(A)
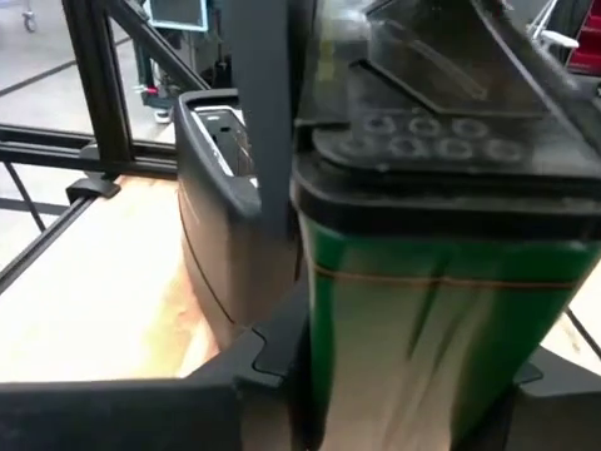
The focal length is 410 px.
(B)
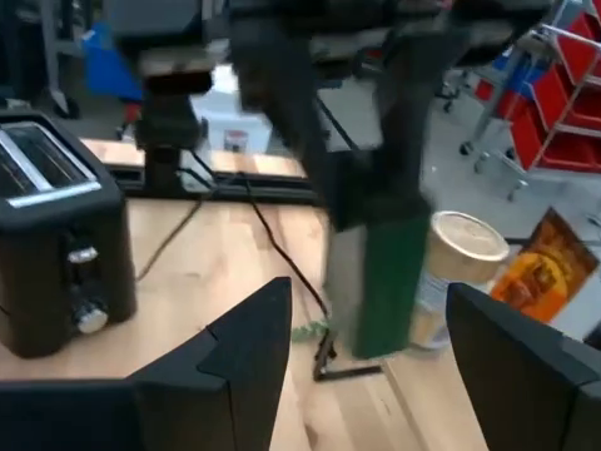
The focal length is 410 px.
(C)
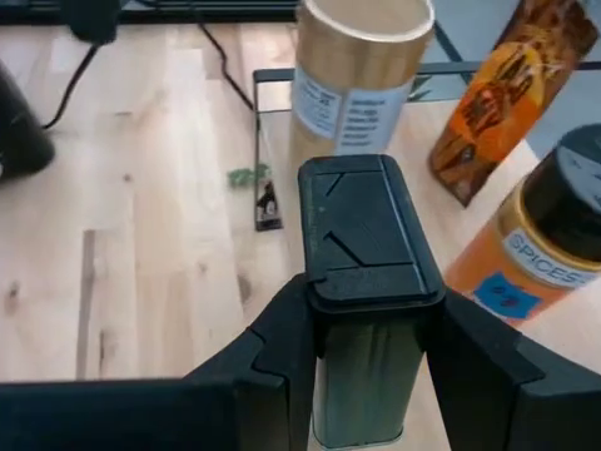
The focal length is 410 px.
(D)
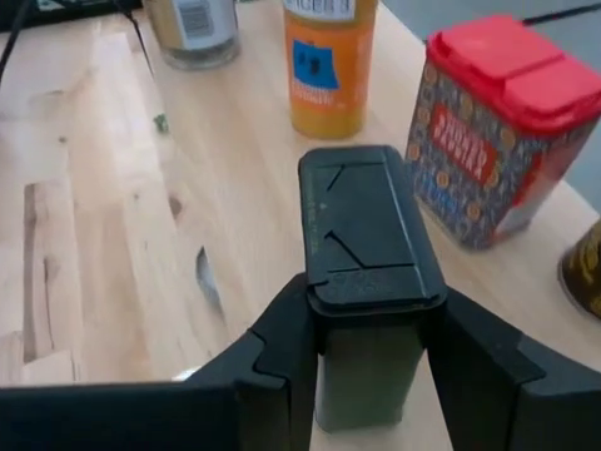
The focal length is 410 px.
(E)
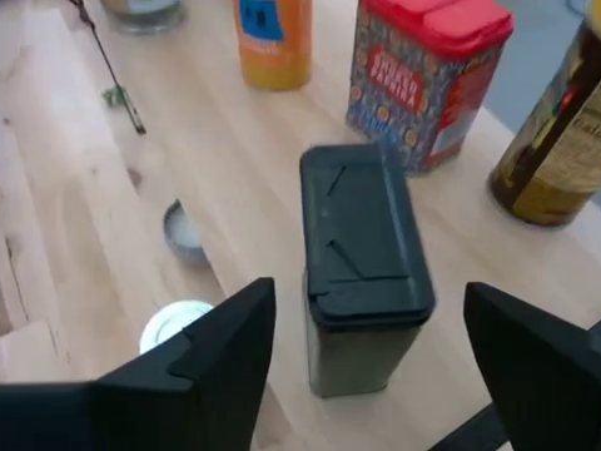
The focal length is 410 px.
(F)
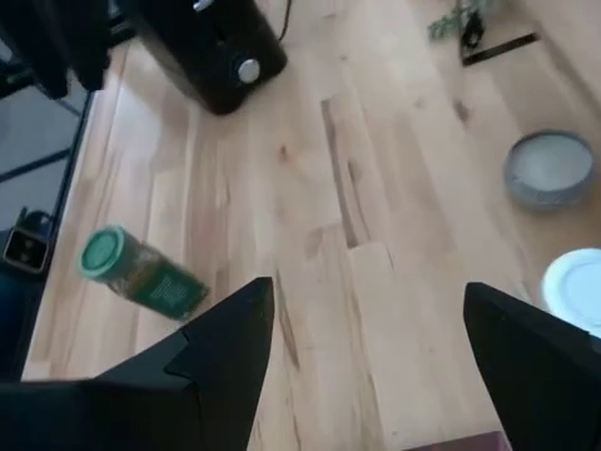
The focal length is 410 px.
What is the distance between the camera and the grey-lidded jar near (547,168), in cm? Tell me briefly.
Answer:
The grey-lidded jar near (547,168) sits about 28.6 centimeters away.
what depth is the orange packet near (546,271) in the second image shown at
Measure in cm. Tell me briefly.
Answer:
That's 32.0 centimeters.
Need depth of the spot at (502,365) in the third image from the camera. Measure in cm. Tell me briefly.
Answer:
About 6.1 centimeters from the camera.
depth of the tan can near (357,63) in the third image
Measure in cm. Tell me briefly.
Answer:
I'd say 16.7 centimeters.
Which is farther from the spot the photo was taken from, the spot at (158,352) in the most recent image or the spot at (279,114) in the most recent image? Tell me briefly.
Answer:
The spot at (279,114) in the most recent image is further away.
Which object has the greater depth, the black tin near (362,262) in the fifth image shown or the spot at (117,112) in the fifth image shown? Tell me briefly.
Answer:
That would be the spot at (117,112) in the fifth image shown.
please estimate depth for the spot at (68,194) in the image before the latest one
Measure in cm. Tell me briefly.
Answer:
That's 40.6 centimeters.
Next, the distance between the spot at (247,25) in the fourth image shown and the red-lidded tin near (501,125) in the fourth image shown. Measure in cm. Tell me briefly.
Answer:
Estimated: 24.6 centimeters.
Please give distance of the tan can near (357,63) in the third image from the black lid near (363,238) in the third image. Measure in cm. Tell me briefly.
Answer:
My estimate is 10.0 centimeters.
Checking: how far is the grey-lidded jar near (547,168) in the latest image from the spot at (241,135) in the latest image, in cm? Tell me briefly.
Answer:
Just about 33.0 centimeters.
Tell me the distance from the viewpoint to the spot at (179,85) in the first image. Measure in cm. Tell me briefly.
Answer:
Its depth is about 49.7 centimeters.
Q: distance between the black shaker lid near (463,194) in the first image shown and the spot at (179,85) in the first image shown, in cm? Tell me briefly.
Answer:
About 51.3 centimeters.
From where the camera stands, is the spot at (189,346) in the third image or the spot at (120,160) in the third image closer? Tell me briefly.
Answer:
The spot at (189,346) in the third image, it seems.
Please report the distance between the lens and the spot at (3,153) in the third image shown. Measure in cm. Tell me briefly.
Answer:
Approximately 38.4 centimeters.
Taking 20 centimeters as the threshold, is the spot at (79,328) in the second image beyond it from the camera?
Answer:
Yes
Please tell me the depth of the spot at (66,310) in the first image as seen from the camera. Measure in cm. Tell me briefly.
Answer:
Depth: 37.8 centimeters.
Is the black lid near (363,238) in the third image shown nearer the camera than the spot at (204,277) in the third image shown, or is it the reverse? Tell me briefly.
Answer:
The black lid near (363,238) in the third image shown is closest.
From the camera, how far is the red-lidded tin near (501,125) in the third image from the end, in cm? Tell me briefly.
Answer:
It's 14.0 centimeters away.
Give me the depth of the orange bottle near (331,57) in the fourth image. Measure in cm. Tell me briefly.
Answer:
It's about 19.6 centimeters away.
